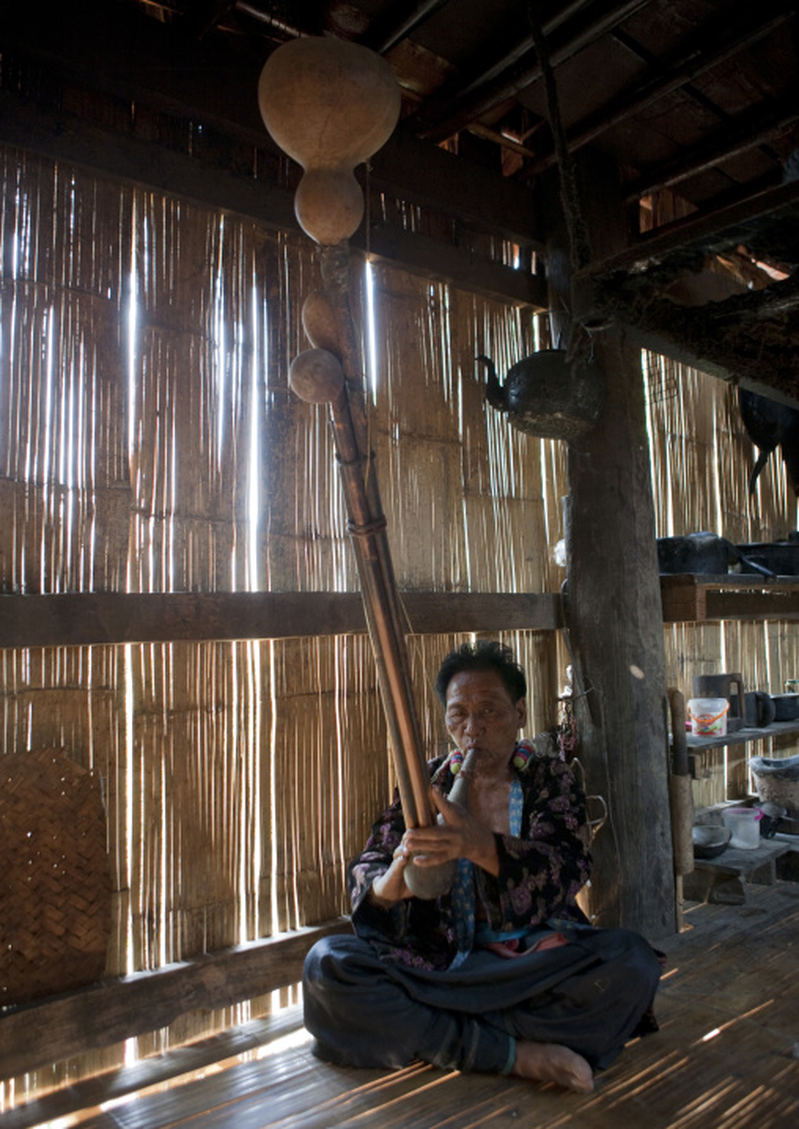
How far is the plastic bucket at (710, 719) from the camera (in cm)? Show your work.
Endpoints: (687, 708), (729, 708)
True span ≈ 21.2 cm
Span in pixels = 729 - 687 = 42 px
Focal length ≈ 820 px
Depth = focal length × true span / span in pixels = 820 × 21.2 / 42 = 413.9 cm
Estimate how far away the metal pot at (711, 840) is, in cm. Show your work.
Endpoints: (692, 841), (729, 841)
True span ≈ 18.8 cm
Span in pixels = 729 - 692 = 37 px
Depth = focal length × true span / span in pixels = 820 × 18.8 / 37 = 416.6 cm
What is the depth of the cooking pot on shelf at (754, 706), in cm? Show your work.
Endpoints: (730, 711), (775, 711)
True span ≈ 25.6 cm
Span in pixels = 775 - 730 = 45 px
Depth = focal length × true span / span in pixels = 820 × 25.6 / 45 = 466.5 cm
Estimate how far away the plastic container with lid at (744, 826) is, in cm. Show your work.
Endpoints: (742, 807), (742, 849)
True span ≈ 22.3 cm
Span in pixels = 849 - 807 = 42 px
Depth = focal length × true span / span in pixels = 820 × 22.3 / 42 = 435.4 cm
